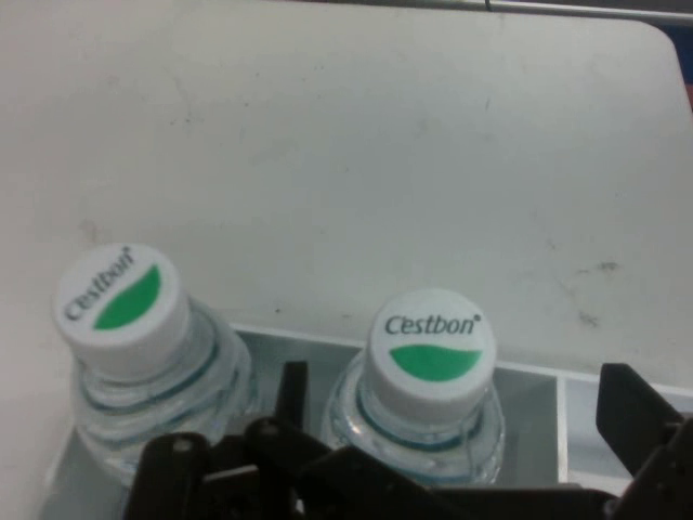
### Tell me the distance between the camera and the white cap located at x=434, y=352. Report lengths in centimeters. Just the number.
17.7

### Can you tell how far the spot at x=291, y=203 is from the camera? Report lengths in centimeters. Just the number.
40.2

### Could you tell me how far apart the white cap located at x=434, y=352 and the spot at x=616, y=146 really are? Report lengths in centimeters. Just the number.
30.7

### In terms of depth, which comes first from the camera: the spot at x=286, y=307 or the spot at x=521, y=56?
spot at x=286, y=307

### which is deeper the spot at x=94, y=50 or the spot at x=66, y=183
spot at x=94, y=50

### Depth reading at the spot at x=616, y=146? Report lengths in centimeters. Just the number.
42.6

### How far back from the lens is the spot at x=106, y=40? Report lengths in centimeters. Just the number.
47.7

